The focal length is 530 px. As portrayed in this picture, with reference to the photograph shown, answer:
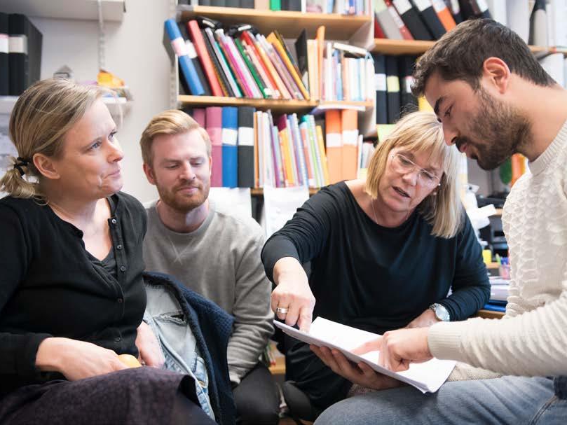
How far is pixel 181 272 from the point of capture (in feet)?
6.17

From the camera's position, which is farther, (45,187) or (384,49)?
(384,49)

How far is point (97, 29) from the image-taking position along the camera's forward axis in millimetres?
2575

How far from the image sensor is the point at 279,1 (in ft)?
7.93

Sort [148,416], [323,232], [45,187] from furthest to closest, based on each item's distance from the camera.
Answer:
[323,232] → [45,187] → [148,416]

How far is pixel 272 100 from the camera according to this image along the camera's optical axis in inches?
94.1

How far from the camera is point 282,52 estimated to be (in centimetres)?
241

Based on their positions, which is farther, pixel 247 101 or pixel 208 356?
pixel 247 101

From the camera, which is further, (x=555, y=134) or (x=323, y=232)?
(x=323, y=232)

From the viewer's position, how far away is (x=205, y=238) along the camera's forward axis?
1906 millimetres

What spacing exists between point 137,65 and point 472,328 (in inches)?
86.1

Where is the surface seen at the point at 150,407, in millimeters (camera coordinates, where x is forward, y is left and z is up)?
(874, 217, -319)

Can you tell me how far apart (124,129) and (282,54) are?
0.86m

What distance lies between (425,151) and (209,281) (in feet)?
2.83

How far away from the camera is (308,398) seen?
1.62 metres

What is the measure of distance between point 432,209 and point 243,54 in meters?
1.17

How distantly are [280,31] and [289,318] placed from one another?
182 centimetres

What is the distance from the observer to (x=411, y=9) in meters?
2.55

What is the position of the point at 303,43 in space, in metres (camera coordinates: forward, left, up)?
(2.44, -0.09, 0.78)

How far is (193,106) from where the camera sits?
2434mm

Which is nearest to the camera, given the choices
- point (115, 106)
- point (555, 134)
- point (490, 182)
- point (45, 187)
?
point (555, 134)

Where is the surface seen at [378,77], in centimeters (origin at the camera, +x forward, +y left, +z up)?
(256, -46, 65)

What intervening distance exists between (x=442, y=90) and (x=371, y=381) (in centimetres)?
67
